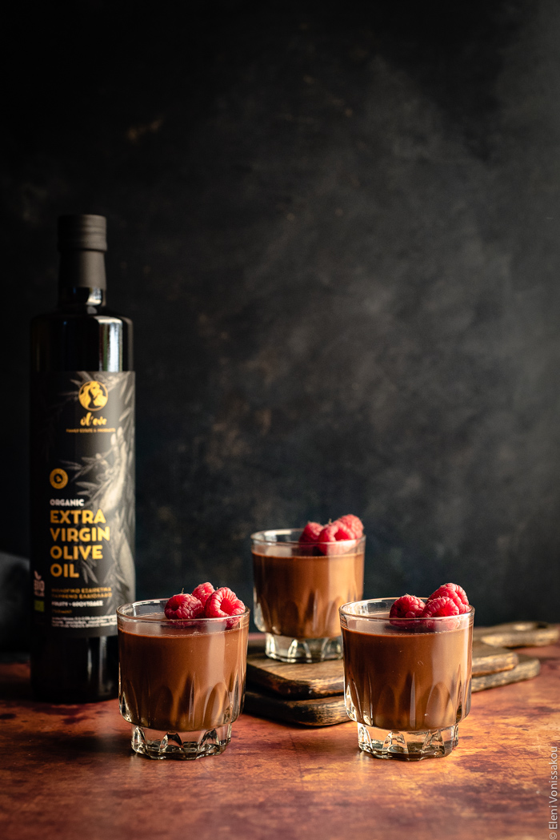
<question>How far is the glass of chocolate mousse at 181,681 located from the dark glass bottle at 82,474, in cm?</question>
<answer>17.7 cm</answer>
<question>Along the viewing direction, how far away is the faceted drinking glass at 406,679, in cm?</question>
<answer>68.8 cm</answer>
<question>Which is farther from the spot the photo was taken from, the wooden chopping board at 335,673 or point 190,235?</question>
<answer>point 190,235</answer>
